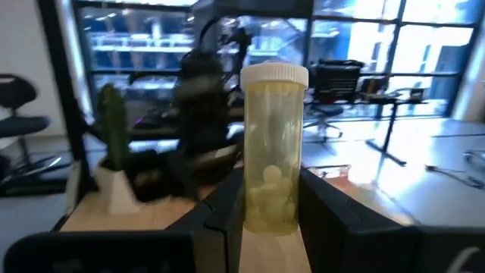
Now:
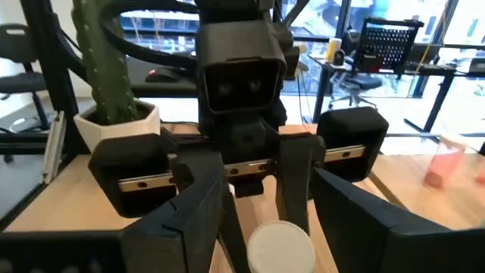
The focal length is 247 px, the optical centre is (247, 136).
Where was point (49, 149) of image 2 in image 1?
[69, 189]
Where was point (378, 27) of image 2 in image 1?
[328, 67]
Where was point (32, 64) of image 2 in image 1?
[18, 109]
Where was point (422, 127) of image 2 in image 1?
[381, 147]
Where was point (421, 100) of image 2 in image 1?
[380, 121]
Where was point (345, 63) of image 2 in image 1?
[307, 95]
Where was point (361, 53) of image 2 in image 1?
[317, 88]
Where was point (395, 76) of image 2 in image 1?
[350, 106]
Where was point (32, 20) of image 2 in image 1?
[64, 103]
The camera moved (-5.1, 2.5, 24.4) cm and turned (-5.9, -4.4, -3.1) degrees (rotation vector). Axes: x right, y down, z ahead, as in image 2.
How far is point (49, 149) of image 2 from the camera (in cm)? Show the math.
Match in image 1: (69, 189)
Lens distortion: small
Without the rotation = (69, 189) rotated by (5.9, 4.4, 3.1) degrees = (97, 152)
Parallax in x = 97 - 49 = 48 px
Pixels from centre = 97 - 247 = -150 px
Depth = (focal length * move right - pixels from centre * move ahead) / parallax = (247 * (-5.1) - (-150) * 24.4) / 48 = (-1259.7 - (-3660)) / 48 = 2400.3 / 48 = 50.0 cm
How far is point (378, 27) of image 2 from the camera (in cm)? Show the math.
Match in image 1: (328, 67)
Lens distortion: small
Without the rotation = (328, 67) rotated by (5.9, 4.4, 3.1) degrees = (358, 41)
Parallax in x = 358 - 378 = -20 px
Pixels from centre = 358 - 247 = 111 px
Depth = (focal length * move right - pixels from centre * move ahead) / parallax = (247 * (-5.1) - 111 * 24.4) / (-20) = (-1259.7 - 2708.4) / (-20) = -3968.1 / (-20) = 198.4 cm
